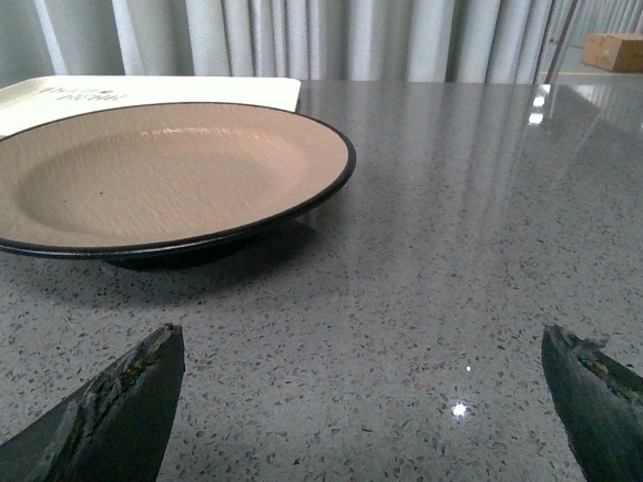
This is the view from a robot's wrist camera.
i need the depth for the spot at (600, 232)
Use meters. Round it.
Maybe 0.29 m.

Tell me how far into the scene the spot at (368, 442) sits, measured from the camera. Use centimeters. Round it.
Roughly 15 cm.

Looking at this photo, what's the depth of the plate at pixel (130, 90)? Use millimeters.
Approximately 608 mm.

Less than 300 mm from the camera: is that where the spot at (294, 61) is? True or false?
false

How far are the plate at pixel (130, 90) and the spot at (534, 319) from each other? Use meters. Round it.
About 0.60 m, straight-line.

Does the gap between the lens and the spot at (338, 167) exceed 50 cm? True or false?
false

